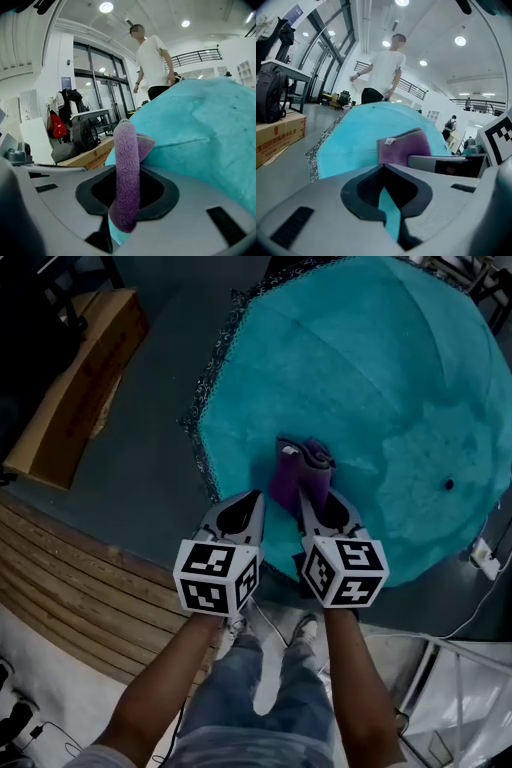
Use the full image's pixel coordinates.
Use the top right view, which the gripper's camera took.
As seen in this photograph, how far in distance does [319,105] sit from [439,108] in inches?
255.25

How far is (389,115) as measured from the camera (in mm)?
292

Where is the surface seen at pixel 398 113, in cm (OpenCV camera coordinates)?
(6.0, -6.0, 30.1)

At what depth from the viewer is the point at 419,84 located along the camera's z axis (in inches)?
219.22

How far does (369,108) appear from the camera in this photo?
0.35m

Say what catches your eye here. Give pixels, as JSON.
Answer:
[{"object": "white shirt", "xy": [386, 67]}]

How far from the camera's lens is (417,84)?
5524 mm

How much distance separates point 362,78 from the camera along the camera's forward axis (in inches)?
179.66

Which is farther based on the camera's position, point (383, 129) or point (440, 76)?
point (440, 76)

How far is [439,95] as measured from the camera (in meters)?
4.32

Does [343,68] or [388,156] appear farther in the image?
[343,68]

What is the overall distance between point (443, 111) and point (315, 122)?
221.59 inches

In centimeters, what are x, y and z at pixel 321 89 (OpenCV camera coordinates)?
(-282.9, -172.5, 256.8)

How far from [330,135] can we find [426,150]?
0.31m

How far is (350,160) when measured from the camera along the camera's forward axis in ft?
0.58

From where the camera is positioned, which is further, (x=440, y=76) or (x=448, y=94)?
(x=448, y=94)

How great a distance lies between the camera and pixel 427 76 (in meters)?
5.20

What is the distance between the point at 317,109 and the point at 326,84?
1779 mm
